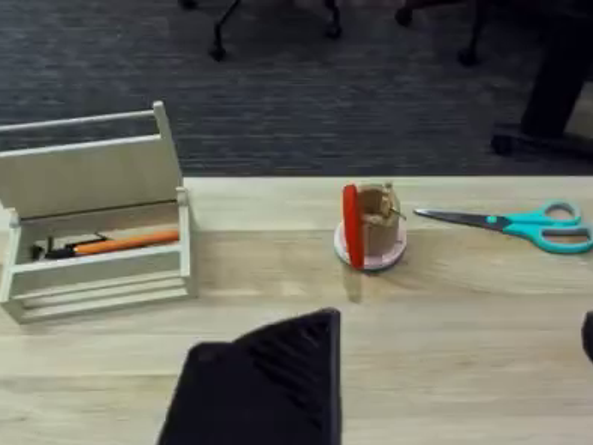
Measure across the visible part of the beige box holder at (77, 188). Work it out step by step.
Actual size ≈ 18.8 cm
Opposite edges: (11, 219), (186, 191)
Size in the image = sqrt((186 - 11)^2 + (219 - 191)^2) = 177 px
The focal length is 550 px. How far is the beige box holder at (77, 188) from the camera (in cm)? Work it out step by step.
Depth = focal length * actual size / size in the image = 550 * 18.8 / 177 = 58.4 cm
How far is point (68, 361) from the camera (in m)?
0.542
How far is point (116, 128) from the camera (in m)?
2.061
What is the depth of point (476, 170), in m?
1.945
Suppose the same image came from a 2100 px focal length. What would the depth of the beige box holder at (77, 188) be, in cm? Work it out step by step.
Depth = focal length * actual size / size in the image = 2100 * 18.8 / 177 = 223.1 cm
